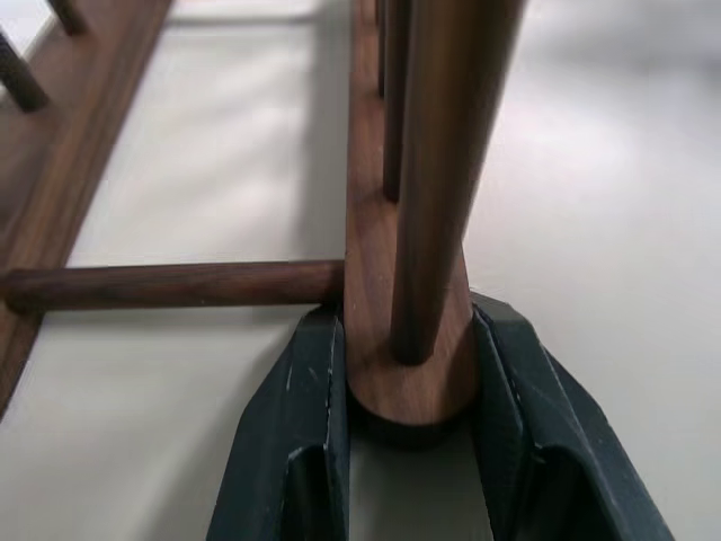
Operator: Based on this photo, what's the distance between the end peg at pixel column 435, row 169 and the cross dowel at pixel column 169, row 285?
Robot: The direct distance between the end peg at pixel column 435, row 169 and the cross dowel at pixel column 169, row 285 works out to 6.8 cm.
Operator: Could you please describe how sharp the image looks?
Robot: The image is rather soft and slightly blurry overall.
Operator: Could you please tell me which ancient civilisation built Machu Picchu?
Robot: The Inca
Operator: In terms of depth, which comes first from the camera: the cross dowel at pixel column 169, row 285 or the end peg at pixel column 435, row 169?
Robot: Of the cross dowel at pixel column 169, row 285 and the end peg at pixel column 435, row 169, the one in front from the camera's view is the end peg.
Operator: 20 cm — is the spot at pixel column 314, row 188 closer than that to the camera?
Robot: yes
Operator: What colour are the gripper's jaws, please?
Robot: Dark grey to black
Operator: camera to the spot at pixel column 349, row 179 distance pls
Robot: The camera depth at the spot at pixel column 349, row 179 is 10.7 cm.
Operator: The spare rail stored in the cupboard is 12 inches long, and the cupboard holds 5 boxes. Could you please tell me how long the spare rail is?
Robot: The spare rail is 12 inches long.
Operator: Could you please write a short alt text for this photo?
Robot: A gripper's two jaws sit on either side of the rounded end of a wooden piece with upright rods.
